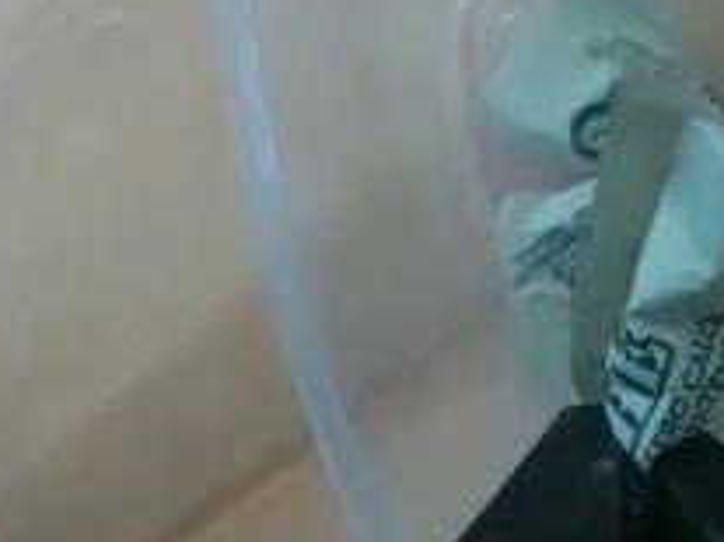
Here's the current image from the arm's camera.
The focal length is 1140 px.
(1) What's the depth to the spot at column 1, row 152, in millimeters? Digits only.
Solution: 259
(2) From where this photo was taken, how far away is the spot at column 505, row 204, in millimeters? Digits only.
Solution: 189
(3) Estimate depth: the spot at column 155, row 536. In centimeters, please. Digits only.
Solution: 24
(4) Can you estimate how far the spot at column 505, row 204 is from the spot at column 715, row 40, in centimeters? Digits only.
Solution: 4
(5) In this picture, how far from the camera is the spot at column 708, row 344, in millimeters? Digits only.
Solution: 96
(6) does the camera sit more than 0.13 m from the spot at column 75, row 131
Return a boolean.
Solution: true
